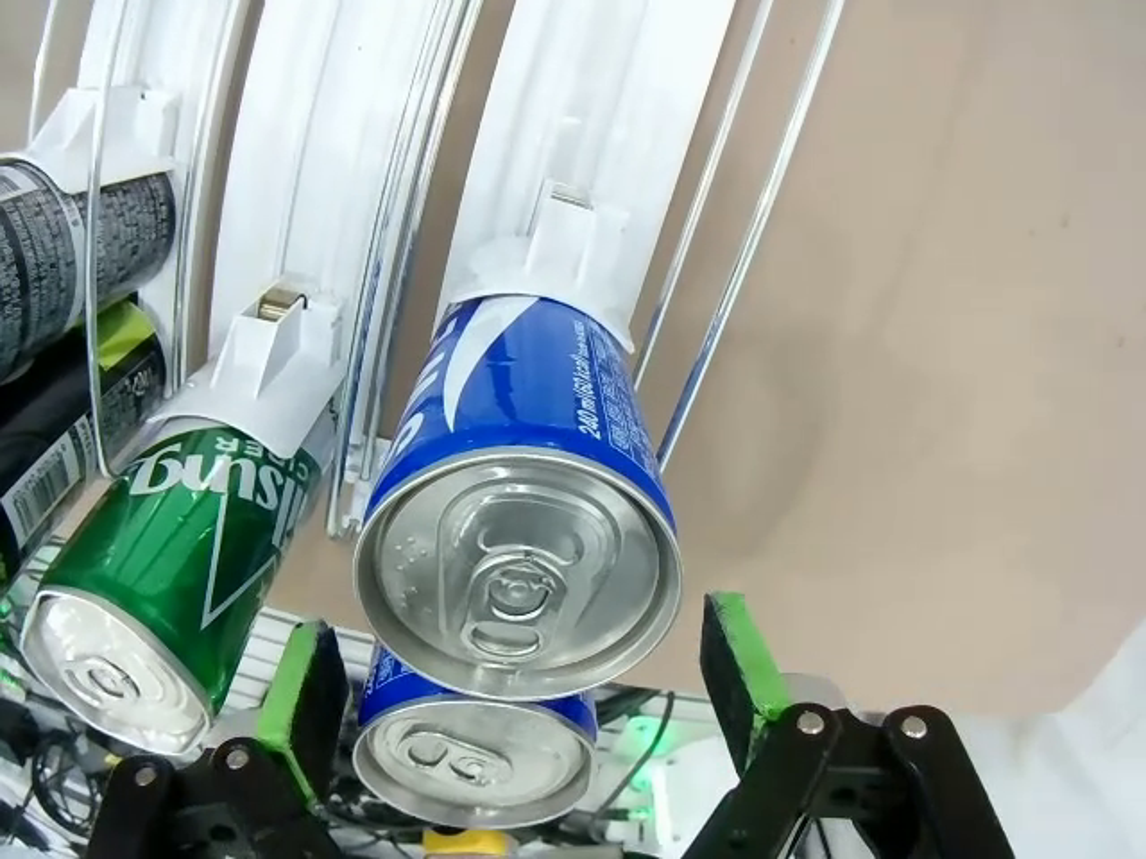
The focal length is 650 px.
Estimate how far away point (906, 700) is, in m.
0.35
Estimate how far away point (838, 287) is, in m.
0.22
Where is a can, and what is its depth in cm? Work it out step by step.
Pixel: (520, 555)
Edges: (391, 451), (680, 563)
Size in the image = √((680 − 391)² + (563 − 451)²) = 310 px
True size ≈ 4.8 cm
Distance from the camera = focal length × true size ÷ size in the image = 650 × 4.8 ÷ 310 = 10.1 cm
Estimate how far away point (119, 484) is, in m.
0.13
